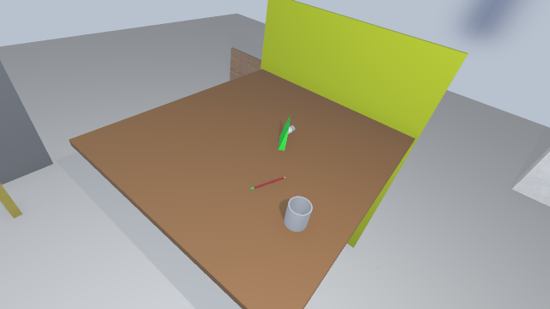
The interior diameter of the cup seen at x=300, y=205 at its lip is 2.4 inches.
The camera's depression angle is 39°.
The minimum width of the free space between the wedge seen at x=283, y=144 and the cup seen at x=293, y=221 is 11.8 inches.
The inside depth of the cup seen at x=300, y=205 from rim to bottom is 2.8 inches.
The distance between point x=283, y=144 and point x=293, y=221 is 14.4 inches.
